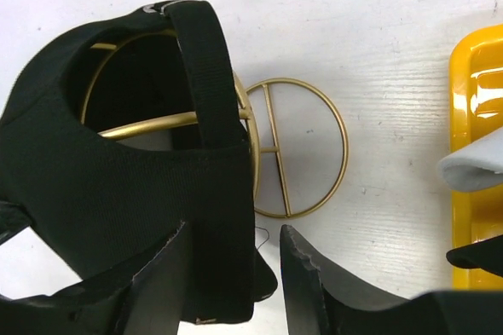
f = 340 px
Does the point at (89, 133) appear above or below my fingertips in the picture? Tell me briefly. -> In the picture, the point at (89, 133) is above the fingertips.
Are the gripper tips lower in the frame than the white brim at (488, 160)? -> Yes.
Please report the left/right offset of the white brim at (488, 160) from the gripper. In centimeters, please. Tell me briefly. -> About 9.9 cm to the right, I think.
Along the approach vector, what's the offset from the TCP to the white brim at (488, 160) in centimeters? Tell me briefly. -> The white brim at (488, 160) is 1.1 cm ahead.
